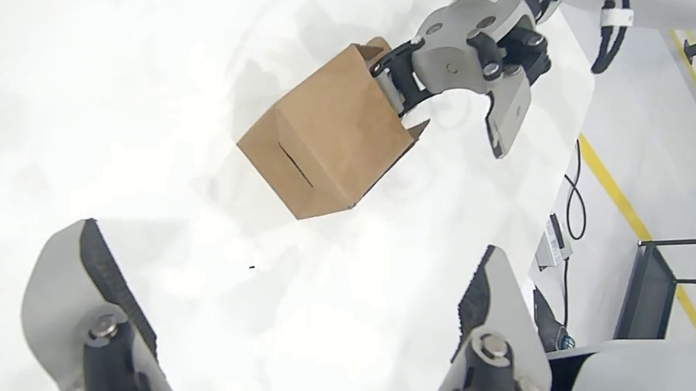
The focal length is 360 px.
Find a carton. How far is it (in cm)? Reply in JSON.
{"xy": [325, 149], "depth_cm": 23.4}
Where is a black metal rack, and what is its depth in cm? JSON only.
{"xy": [689, 279], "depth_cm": 180.1}
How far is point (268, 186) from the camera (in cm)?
29.2
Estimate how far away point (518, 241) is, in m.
0.45
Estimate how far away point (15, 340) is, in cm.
20.5
